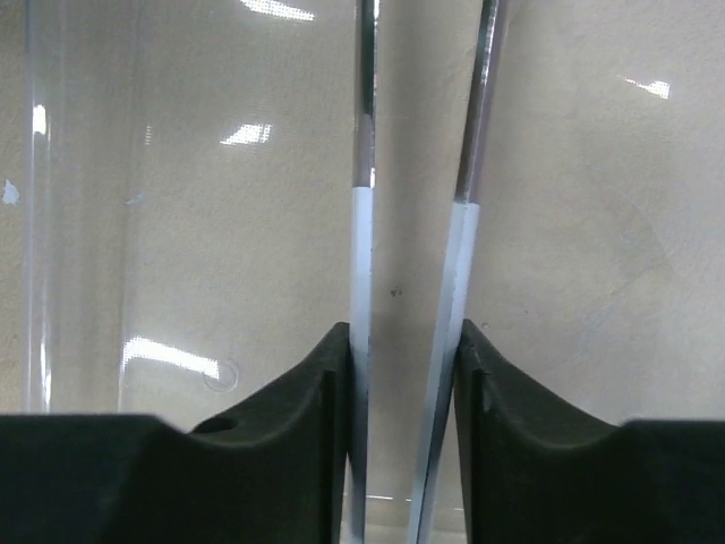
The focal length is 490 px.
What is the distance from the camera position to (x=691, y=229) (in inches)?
5.89

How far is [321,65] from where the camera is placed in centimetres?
14.6

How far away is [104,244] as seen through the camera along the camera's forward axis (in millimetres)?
160

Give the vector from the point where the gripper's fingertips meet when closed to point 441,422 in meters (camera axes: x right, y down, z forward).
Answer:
(0.012, 0.030, 0.004)

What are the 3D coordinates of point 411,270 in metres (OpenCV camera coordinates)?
(0.016, -0.001, 0.156)

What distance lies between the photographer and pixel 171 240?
6.23 inches

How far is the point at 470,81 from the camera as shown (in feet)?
0.475

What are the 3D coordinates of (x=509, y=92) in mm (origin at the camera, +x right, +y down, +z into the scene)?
(44, -54, 145)

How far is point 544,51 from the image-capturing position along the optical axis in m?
0.142

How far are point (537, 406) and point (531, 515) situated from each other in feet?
0.077

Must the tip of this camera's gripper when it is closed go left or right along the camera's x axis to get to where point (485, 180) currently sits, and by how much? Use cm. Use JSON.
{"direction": "right", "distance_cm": 2.5}

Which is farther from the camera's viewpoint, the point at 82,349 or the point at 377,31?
the point at 82,349

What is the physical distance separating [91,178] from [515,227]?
131 millimetres

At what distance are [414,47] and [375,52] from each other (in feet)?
0.038

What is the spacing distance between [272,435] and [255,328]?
0.099 meters

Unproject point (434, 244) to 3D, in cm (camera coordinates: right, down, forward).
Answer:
(2.3, -0.9, 15.4)

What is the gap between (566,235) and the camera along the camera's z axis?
0.498 feet

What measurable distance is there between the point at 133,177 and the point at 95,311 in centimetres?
4.5

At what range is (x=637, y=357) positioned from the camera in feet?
0.519

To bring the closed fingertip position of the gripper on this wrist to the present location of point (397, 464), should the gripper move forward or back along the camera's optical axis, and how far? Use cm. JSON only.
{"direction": "forward", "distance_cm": 2.0}

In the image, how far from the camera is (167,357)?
0.543 feet

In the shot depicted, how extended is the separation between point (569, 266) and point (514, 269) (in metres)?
0.018

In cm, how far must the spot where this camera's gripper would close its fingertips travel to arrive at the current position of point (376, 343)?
1.6
